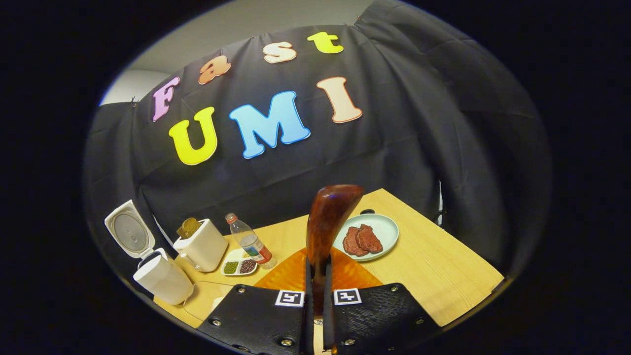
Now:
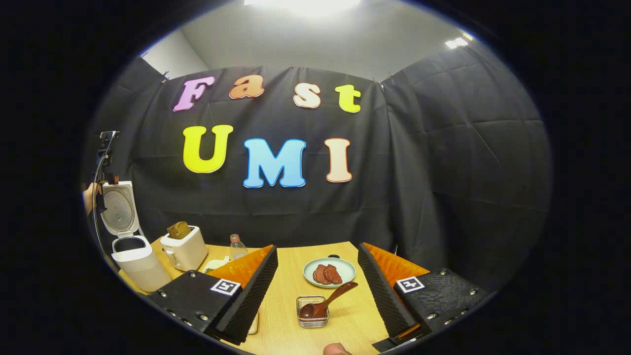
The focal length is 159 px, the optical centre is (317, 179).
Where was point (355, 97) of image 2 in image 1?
[332, 40]
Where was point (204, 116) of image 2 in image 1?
[182, 111]
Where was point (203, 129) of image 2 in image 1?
[186, 122]
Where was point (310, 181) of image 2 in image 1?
[315, 128]
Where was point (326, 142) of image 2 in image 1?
[318, 85]
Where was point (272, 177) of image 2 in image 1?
[272, 138]
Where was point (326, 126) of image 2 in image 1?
[312, 71]
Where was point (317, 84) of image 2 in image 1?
[286, 40]
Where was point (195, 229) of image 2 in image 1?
[205, 222]
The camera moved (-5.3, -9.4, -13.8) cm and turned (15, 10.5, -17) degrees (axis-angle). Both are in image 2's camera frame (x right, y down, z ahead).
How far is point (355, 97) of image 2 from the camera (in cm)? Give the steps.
Match in image 1: (332, 40)
Lens distortion: too large to triangulate
Depth by eye ≈ 99.1 cm
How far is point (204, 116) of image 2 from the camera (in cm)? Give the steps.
Match in image 1: (182, 111)
Lens distortion: too large to triangulate
Depth by eye ≈ 71.8 cm
